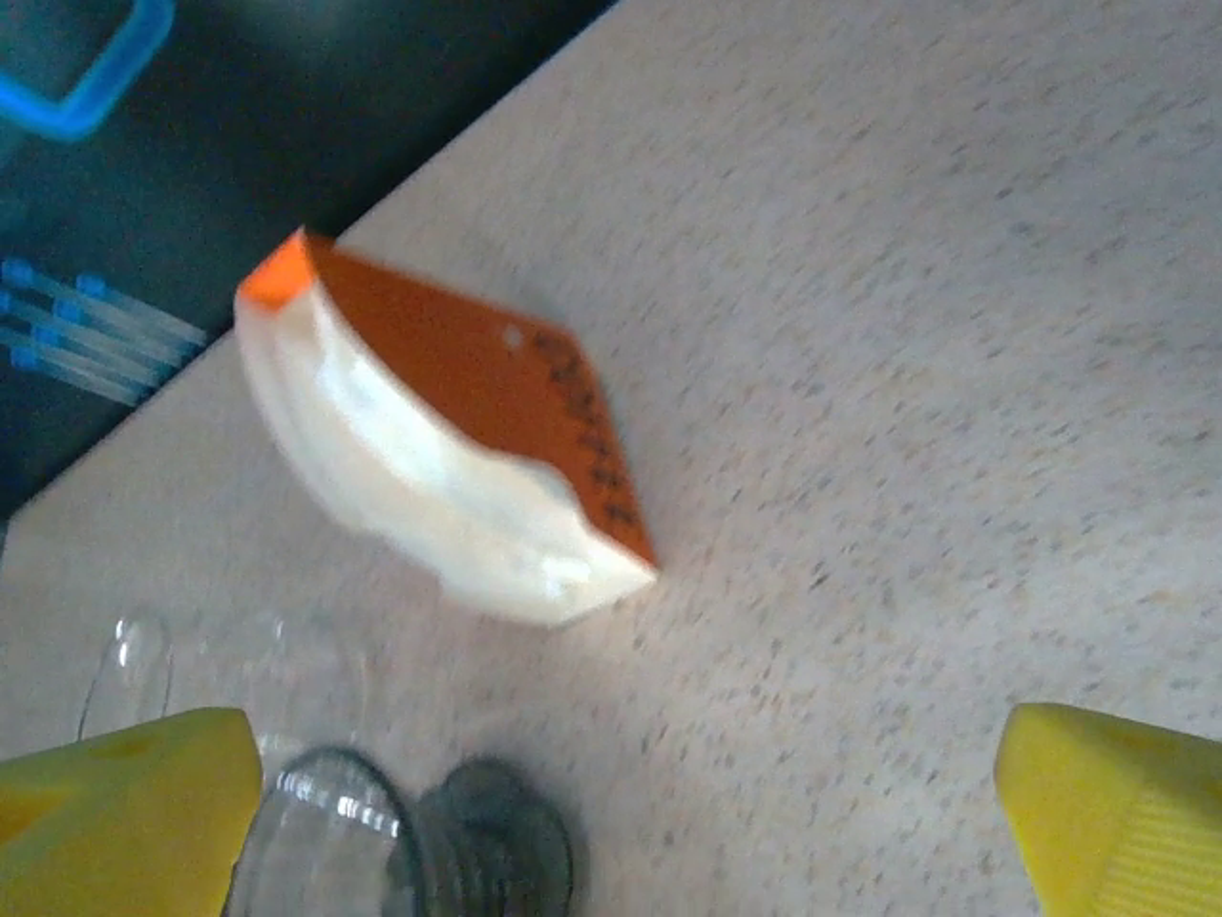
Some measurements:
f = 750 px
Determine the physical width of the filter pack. Approximately 10.7 cm.
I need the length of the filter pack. 18.5 cm.
